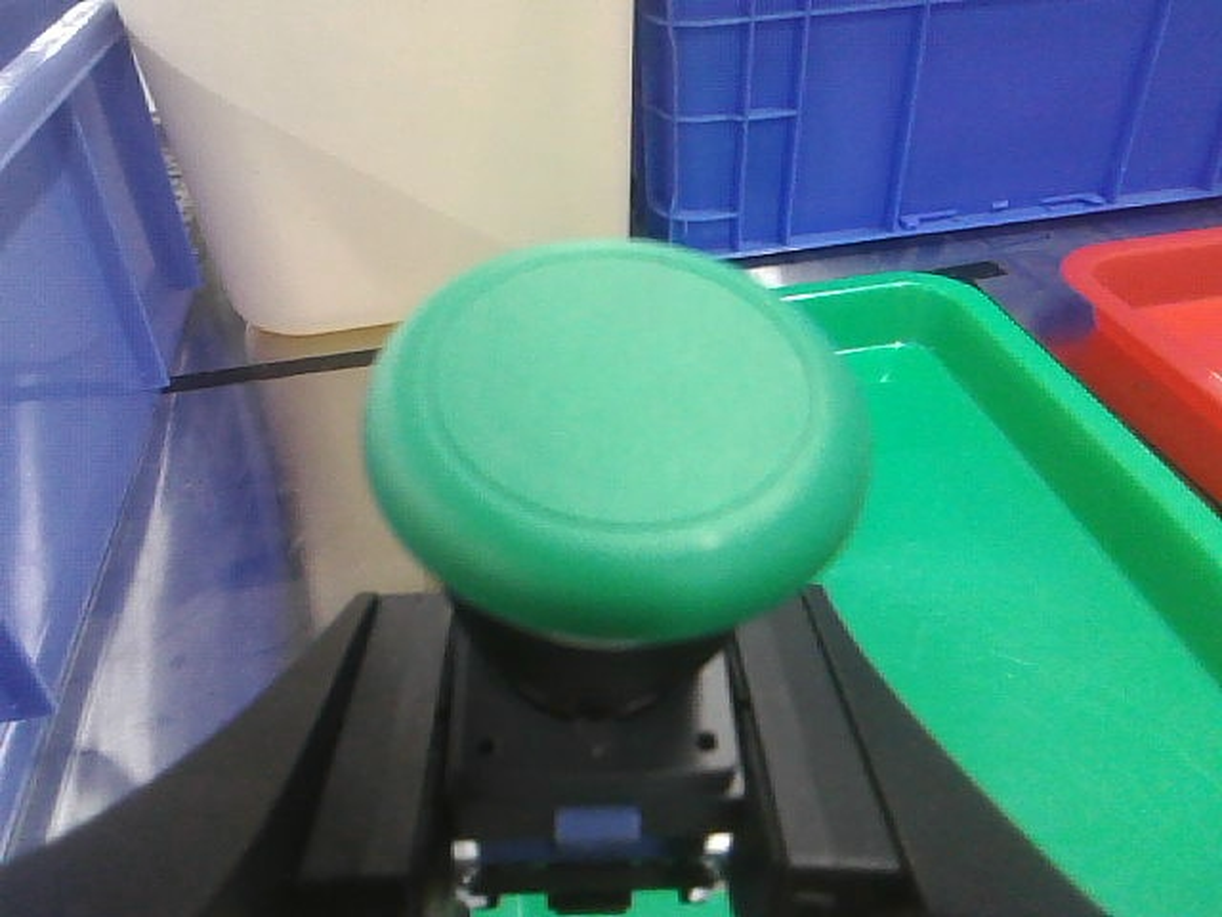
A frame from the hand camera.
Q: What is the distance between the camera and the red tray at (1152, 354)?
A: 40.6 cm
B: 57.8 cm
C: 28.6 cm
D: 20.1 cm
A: A: 40.6 cm
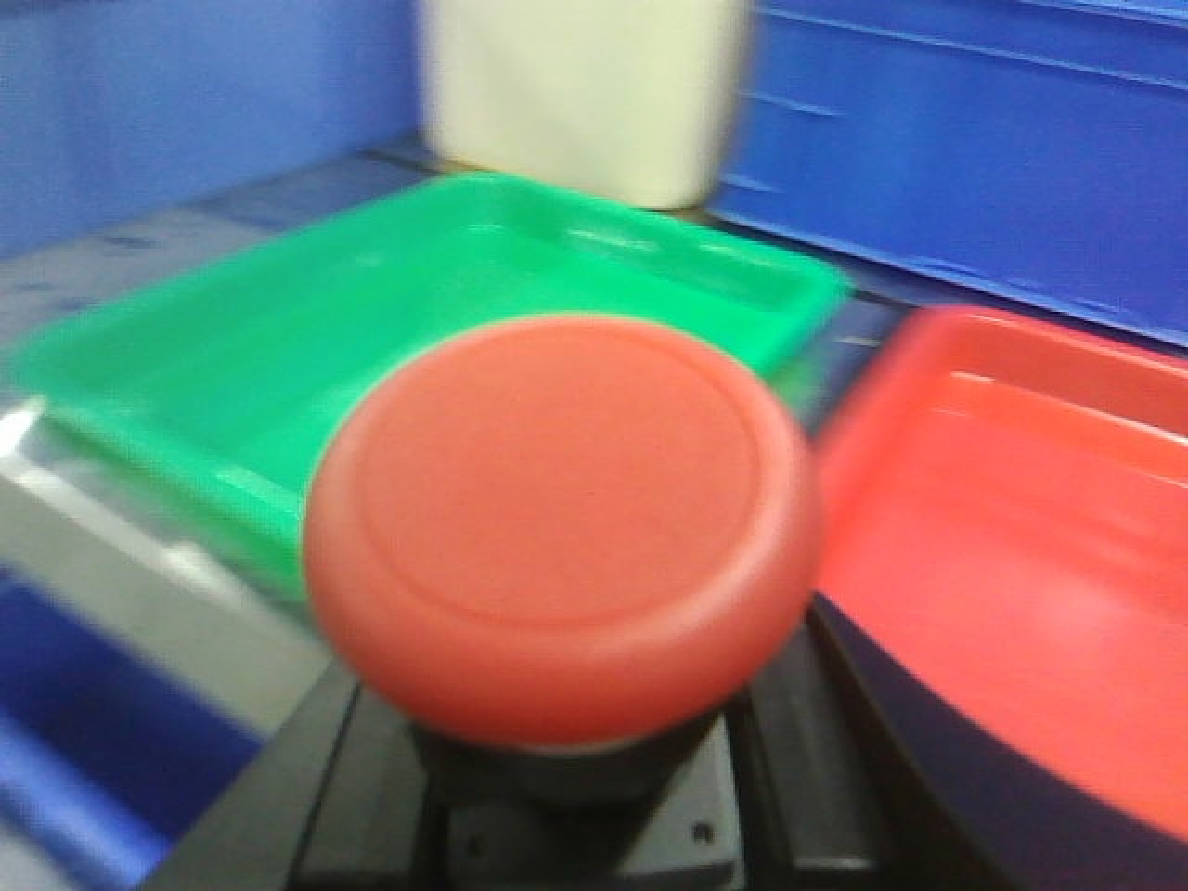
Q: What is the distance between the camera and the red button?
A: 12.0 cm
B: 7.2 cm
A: B: 7.2 cm
